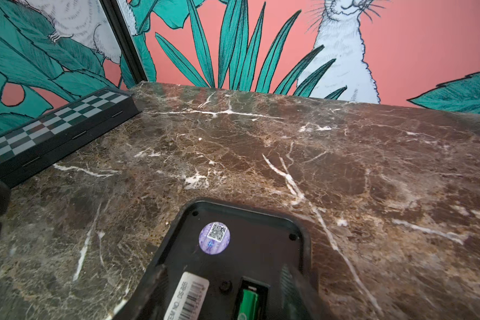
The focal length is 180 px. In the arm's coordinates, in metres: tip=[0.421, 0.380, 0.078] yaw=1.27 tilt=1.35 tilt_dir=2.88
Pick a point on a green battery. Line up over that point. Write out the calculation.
Green battery: at (251, 309)
Going straight down, the gripper lands at: (229, 289)
Gap right in the picture ≈ 0.011 m
Gap up in the picture ≈ -0.010 m
Picture right, in the arm's axes = (cos(yaw), sin(yaw)) = (cos(1.27), sin(1.27)) = (0.296, 0.955)
Picture up, in the arm's axes = (-sin(yaw), cos(yaw)) = (-0.955, 0.296)
Move = gap right · picture right + gap up · picture up = 0.011 · (0.296, 0.955) + (-0.010) · (-0.955, 0.296) = (0.013, 0.008) m
Target = tip + move = (0.421, 0.380) + (0.013, 0.008) = (0.434, 0.388) m
Length of the move = √(0.013² + 0.008²) = 0.015 m
Lined up already (within 0.02 m)? 0.015 < 0.02, so yes
